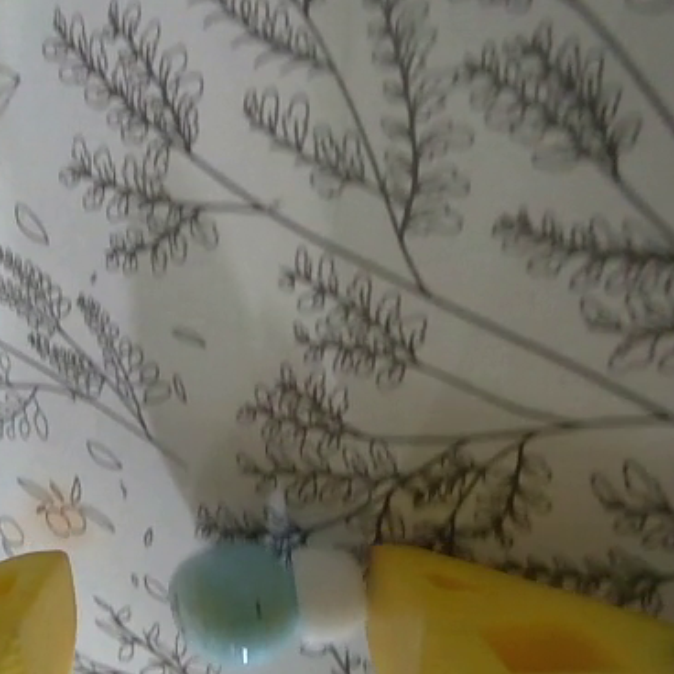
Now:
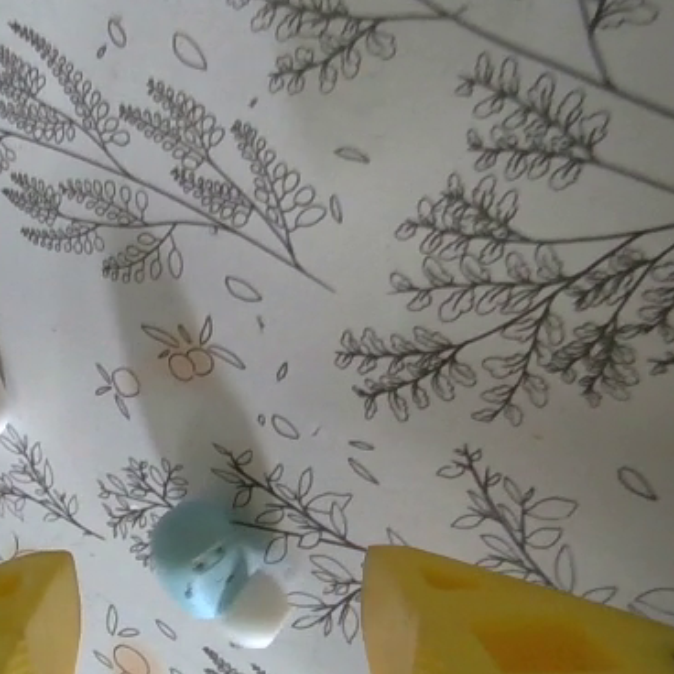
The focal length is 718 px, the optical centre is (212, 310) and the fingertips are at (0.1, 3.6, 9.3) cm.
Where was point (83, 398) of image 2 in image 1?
out of view
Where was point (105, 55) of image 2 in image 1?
out of view
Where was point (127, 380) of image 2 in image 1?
[11, 529]
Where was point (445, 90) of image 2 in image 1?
[269, 282]
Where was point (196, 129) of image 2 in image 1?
[46, 298]
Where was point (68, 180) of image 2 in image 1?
out of view
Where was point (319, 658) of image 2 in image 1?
out of view
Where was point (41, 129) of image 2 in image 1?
out of view
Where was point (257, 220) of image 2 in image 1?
[109, 391]
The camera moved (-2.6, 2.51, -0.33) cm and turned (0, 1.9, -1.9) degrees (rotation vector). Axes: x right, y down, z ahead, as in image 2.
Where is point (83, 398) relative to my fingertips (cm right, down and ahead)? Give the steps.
Same point in image 1: out of view, so can't triangulate
Estimated depth ≈ 13.6 cm
Right of the camera = (x - centre x) · depth / focal length = (83 - 212) · 13.6 / 718 = -2.4 cm
Down from the camera = (y - centre y) · depth / focal length = (398 - 310) · 13.6 / 718 = 1.7 cm
Offset = (right, down, depth) - fingertips = (-2.4, 1.7, 13.6) - (0.1, 3.6, 9.3) = (-2.5, -1.9, 4.3) cm
Would the fingertips close on that exact spot? no
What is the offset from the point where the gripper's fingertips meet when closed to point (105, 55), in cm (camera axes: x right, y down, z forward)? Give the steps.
Same point in image 1: out of view, so can't triangulate
Estimated depth ≈ 11.4 cm
Right of the camera = (x - centre x) · depth / focal length = (105 - 212) · 11.4 / 718 = -1.7 cm
Down from the camera = (y - centre y) · depth / focal length = (55 - 310) · 11.4 / 718 = -4.0 cm
Offset = (right, down, depth) - fingertips = (-1.7, -4.0, 11.4) - (0.1, 3.6, 9.3) = (-1.8, -7.6, 2.1) cm
Would the fingertips close on that exact spot? no
